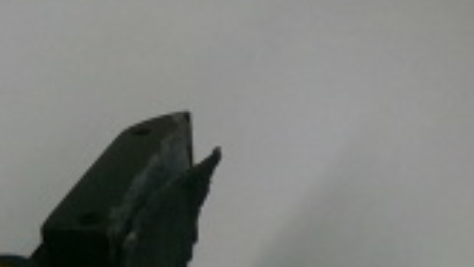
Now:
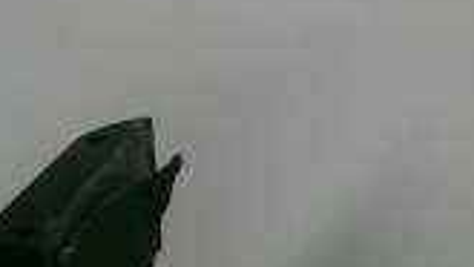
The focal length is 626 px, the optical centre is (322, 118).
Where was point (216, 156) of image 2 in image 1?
hidden
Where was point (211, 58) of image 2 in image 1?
[111, 82]
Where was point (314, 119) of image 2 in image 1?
[220, 136]
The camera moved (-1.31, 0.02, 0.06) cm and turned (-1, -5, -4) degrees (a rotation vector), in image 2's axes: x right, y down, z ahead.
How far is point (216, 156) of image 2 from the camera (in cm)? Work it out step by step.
Match in image 1: hidden, so can't triangulate
Depth ~ 19.2 cm
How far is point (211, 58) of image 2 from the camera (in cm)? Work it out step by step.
Match in image 1: (111, 82)
Lens distortion: small
With the camera's turn undone = (111, 82) rotated by (1, 5, 4) degrees = (173, 60)
Disparity in x = 173 - 211 = -38 px
Pixels from centre = 173 - 322 = -149 px
Depth = (focal length * move right - pixels from centre * move ahead) / disparity = (626 * (-1.31) - (-149) * 0.06) / (-38) = (-820.06 - (-8.94)) / (-38) = -811.12 / (-38) = 21.3 cm
